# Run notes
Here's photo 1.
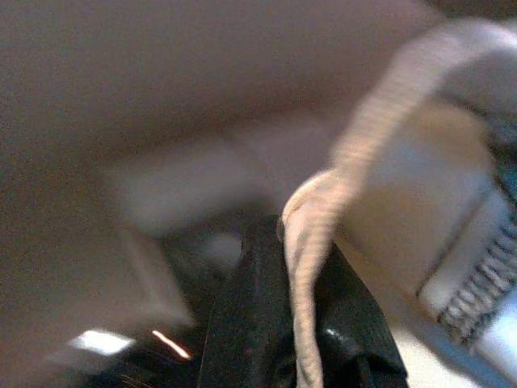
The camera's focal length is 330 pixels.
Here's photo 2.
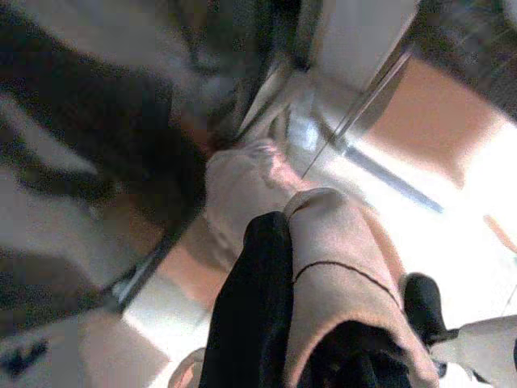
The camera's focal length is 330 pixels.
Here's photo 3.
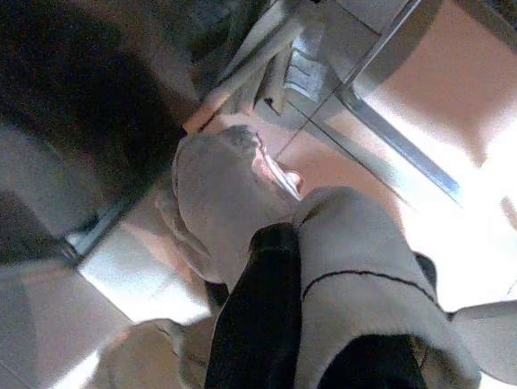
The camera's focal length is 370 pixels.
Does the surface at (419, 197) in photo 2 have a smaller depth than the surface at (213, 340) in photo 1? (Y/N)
N

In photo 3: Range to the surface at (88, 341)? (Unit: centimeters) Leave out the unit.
48.4

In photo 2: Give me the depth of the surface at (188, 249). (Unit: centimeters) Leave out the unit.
69.0

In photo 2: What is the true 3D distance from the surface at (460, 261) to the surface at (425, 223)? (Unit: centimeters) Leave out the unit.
10.5

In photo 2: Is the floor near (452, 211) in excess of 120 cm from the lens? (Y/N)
N

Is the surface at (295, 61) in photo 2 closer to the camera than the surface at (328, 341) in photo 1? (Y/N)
N

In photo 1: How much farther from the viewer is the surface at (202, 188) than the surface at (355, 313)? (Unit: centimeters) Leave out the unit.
76.0

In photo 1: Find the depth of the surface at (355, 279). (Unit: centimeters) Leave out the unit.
6.6

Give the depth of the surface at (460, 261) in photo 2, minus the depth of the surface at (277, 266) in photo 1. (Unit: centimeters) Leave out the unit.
62.6

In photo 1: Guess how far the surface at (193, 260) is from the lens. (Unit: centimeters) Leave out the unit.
79.1

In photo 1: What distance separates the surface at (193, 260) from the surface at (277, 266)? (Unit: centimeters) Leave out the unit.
75.8

